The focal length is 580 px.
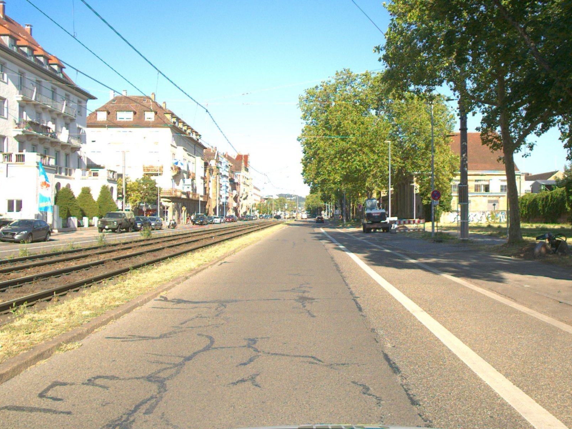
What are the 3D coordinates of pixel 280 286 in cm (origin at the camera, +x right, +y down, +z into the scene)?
(-12, 147, 1230)

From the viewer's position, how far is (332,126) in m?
64.9

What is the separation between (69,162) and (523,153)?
57.8 meters

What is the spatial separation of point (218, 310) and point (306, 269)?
289 inches

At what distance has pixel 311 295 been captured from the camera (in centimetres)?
1108

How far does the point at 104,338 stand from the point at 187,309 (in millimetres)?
2435

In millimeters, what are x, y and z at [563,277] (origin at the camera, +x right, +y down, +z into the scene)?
(6862, 1479, 13990)

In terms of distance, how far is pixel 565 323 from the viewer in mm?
8687

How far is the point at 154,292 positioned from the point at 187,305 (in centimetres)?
132

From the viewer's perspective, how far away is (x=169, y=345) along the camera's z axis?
6832 millimetres

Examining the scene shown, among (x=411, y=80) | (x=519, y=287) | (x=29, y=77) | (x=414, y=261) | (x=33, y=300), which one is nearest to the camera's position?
(x=33, y=300)

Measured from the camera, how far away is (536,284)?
41.8 ft

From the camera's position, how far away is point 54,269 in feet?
56.4

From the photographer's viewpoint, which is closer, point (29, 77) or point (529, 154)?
point (529, 154)

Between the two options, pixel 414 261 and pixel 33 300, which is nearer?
pixel 33 300

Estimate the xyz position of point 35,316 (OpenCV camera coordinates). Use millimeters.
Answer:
(-3470, 1348, 8193)

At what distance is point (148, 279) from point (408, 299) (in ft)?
19.3

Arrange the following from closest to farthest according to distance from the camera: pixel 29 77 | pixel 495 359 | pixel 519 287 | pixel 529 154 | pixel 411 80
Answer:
pixel 495 359, pixel 519 287, pixel 411 80, pixel 529 154, pixel 29 77

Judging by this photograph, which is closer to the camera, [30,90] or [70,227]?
[70,227]

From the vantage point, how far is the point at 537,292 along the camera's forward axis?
11.7 meters

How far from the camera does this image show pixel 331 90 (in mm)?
67403

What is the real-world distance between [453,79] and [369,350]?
20.1m

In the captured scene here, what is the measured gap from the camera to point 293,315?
8.80 meters
